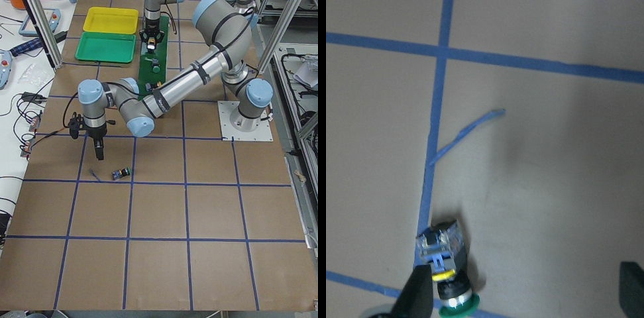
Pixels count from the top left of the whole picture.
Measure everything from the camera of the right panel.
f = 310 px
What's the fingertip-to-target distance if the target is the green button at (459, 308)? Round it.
I'd put it at 5 inches.

